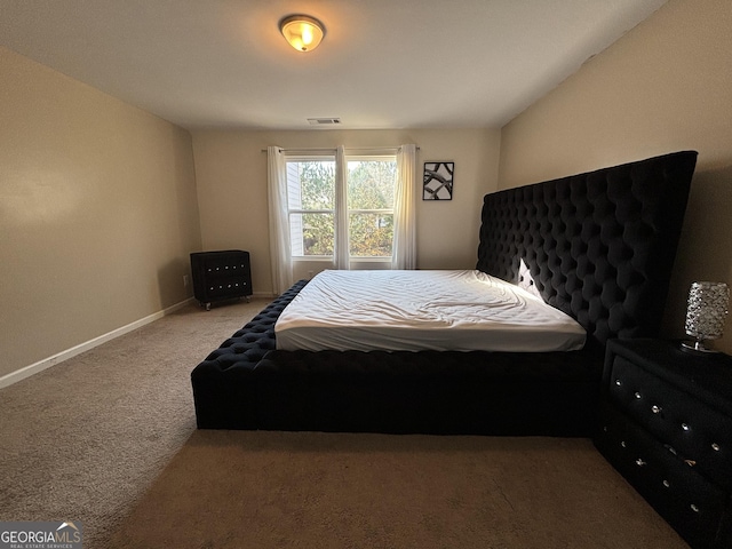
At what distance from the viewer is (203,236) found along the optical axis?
13.4 ft

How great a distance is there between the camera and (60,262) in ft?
7.54

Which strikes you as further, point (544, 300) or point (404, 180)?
point (404, 180)

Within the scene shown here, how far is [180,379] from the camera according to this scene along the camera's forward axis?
6.77 ft

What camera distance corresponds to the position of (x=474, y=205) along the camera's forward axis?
380 cm

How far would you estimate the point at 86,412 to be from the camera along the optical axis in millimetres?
1697

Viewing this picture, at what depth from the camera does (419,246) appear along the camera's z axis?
393cm

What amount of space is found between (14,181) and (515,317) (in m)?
3.71

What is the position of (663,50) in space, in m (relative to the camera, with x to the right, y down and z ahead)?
(1.64, -1.23, 1.49)

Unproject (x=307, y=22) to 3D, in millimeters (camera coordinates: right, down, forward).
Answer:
(-355, -1518, 1625)

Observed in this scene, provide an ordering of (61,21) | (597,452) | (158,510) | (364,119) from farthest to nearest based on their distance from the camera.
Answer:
(364,119)
(61,21)
(597,452)
(158,510)

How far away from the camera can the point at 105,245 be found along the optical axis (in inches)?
106

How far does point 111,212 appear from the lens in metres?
2.74

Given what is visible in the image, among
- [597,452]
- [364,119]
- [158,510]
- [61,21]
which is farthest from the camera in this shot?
[364,119]

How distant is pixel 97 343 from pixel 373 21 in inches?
140

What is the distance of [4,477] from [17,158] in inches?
85.4

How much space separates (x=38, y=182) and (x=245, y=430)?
2568 mm

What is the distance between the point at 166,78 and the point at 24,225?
1.62m

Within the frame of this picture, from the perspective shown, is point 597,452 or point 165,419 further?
point 165,419

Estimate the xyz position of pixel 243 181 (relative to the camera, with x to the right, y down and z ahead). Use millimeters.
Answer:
(-1783, -1352, 3914)

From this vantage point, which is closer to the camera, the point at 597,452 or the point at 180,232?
the point at 597,452

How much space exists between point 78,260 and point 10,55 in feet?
5.02

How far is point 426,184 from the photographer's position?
12.3ft
